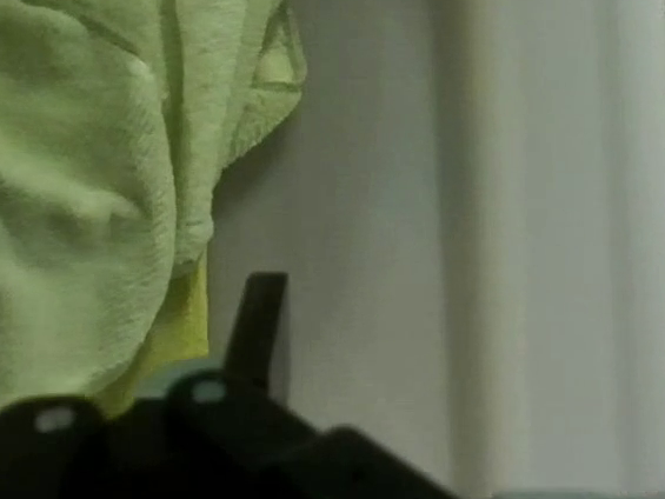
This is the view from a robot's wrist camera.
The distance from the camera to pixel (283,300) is 6 in.
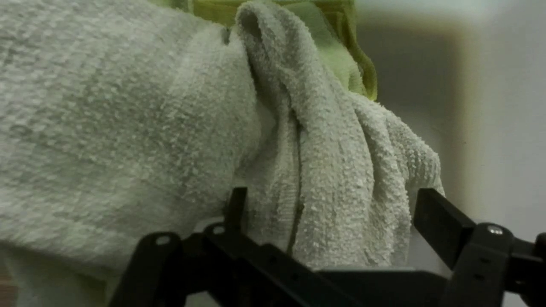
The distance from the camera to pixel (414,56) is 9 in.
